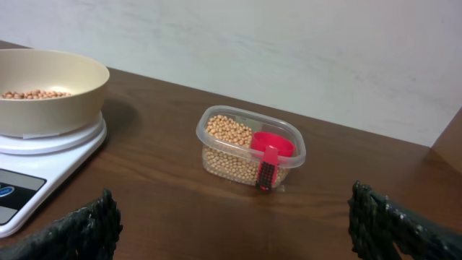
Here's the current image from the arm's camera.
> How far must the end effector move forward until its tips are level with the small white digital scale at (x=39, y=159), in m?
0.164
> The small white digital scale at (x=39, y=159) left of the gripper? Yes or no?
yes
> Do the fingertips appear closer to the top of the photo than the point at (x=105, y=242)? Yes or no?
yes
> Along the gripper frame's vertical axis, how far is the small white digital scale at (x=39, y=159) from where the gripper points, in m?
down 0.078
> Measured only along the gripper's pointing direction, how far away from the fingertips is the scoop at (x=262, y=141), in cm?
25.1
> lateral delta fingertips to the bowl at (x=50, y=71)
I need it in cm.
left 27.6
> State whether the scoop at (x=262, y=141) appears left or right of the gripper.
right
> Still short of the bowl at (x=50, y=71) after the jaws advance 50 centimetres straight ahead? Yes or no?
no
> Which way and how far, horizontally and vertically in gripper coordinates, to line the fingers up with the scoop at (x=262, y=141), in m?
right 0.050; down 0.098
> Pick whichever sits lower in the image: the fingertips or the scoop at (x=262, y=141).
the fingertips
